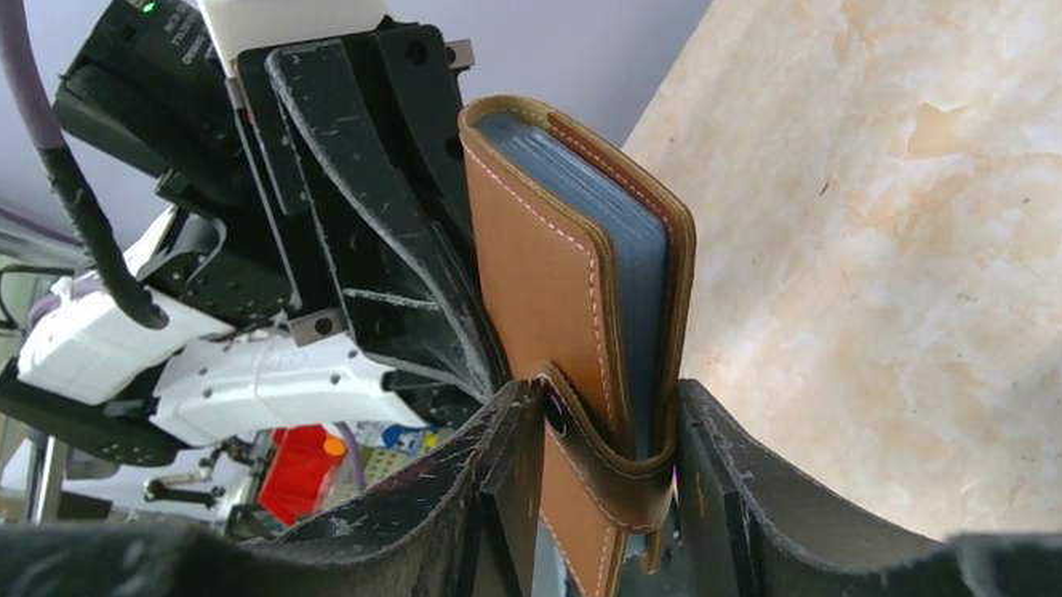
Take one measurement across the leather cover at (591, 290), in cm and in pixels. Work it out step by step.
Real size ≈ 9.3 cm
Edge pixels: (569, 117), (626, 548)
Size in pixels = √((626 − 569)² + (548 − 117)²) = 435 px
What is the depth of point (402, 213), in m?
0.20
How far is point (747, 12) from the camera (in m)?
0.54
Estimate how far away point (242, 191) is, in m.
0.29
